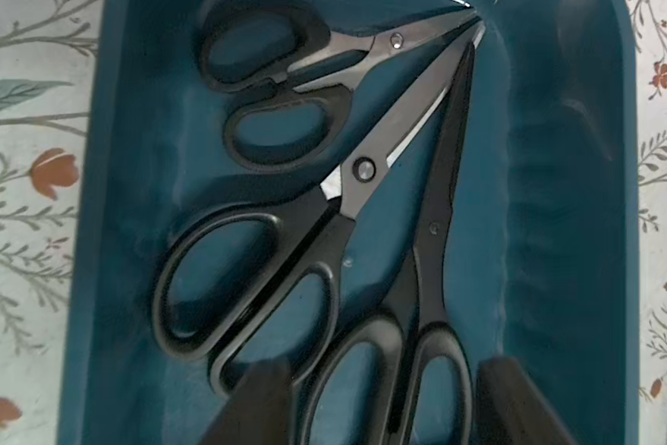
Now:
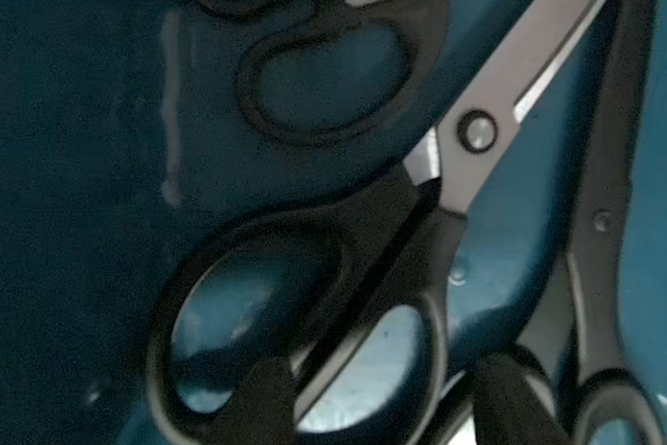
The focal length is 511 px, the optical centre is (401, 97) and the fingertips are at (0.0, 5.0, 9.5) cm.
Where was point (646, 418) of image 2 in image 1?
[458, 356]
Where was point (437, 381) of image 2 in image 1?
[331, 328]
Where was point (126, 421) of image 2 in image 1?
[134, 335]
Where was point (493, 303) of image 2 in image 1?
[369, 277]
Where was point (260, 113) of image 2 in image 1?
[236, 148]
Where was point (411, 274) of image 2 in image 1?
[320, 254]
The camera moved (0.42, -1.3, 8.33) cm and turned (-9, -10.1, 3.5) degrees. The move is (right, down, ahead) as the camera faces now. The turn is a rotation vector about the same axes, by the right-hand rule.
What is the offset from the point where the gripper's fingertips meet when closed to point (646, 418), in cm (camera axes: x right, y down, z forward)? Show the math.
In image 1: (458, 356)
Lens distortion: small
With the camera's turn undone = (458, 356) rotated by (9, 10.1, -3.5) degrees = (559, 263)
Disparity in y = 263 − 418 = -155 px
Pixels from centre = 263 − 97 = 166 px
Depth = (focal length × move down − pixels from centre × move ahead) / disparity = (511 × (-1.3) − 166 × 8.33) / (-155) = (-664.3 − 1382.78) / (-155) = -2047.08 / (-155) = 13.2 cm
Right of the camera ≈ 6.4 cm
Down from the camera ≈ 7.8 cm
Offset = (right, down, depth) − fingertips = (6.4, 7.8, 13.2) − (0.0, 5.0, 9.5) = (6.4, 2.8, 3.7) cm
Between the fingers? no
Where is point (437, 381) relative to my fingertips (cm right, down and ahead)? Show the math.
In image 1: (331, 328)
Lens distortion: small
With the camera's turn undone = (331, 328) rotated by (9, 10.1, -3.5) degrees = (434, 237)
Disparity in y = 237 − 381 = -144 px
Pixels from centre = 237 − 97 = 140 px
Depth = (focal length × move down − pixels from centre × move ahead) / disparity = (511 × (-1.3) − 140 × 8.33) / (-144) = (-664.3 − 1166.2) / (-144) = -1830.5 / (-144) = 12.7 cm
Right of the camera ≈ 0.9 cm
Down from the camera ≈ 6.6 cm
Offset = (right, down, depth) − fingertips = (0.9, 6.6, 12.7) − (0.0, 5.0, 9.5) = (0.9, 1.6, 3.2) cm
Between the fingers? no
